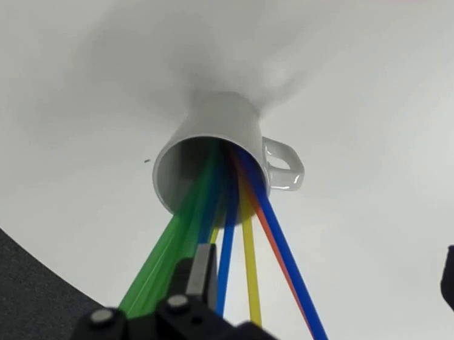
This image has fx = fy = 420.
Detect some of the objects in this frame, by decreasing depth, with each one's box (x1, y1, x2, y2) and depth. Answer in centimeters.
yellow straw: [238, 175, 262, 327]; 33.0 cm
blue straw: [198, 161, 225, 243]; 32.5 cm
white mug: [153, 92, 304, 213]; 32.2 cm

